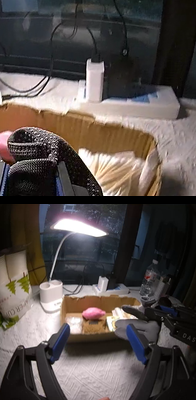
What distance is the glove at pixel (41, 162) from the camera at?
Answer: The glove at pixel (41, 162) sits about 0.105 m away.
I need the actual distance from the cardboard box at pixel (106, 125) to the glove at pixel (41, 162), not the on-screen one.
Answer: I'd say 0.169 m.
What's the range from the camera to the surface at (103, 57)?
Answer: Somewhere near 0.392 m.
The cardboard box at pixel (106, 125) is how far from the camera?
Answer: 0.269 m or so.
